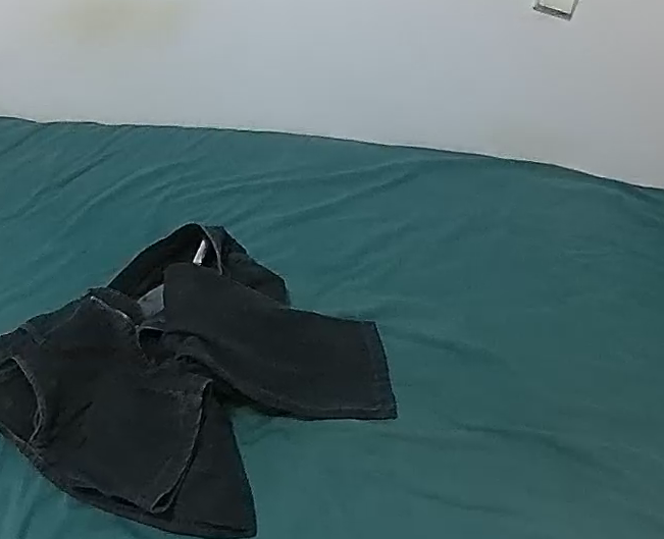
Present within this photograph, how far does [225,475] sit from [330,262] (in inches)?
18.46

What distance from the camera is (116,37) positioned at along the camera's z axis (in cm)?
129.5

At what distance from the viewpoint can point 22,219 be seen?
1113 millimetres

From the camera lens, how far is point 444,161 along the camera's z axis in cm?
141.5

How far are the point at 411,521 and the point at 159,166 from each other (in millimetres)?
888

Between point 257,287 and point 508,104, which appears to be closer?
point 257,287

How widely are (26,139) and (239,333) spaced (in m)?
0.831

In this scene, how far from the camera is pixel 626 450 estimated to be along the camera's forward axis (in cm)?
89.8

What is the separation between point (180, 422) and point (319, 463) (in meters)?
0.200

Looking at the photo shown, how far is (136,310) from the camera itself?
3.026ft

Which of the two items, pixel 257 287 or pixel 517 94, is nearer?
pixel 257 287

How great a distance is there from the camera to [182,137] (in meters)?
1.381

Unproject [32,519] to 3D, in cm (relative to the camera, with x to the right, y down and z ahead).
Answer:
(-38.8, 29.5, 68.8)

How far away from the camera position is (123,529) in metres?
0.700

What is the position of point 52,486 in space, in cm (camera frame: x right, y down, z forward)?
(-37.0, 26.5, 72.7)

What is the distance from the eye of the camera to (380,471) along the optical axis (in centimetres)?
81.7

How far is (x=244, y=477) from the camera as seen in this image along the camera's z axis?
2.544 ft

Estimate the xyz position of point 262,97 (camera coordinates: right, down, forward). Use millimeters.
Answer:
(-157, -406, 1414)

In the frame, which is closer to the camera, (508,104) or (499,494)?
(499,494)

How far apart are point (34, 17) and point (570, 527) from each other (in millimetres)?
1462

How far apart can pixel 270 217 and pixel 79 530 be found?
67.7 centimetres
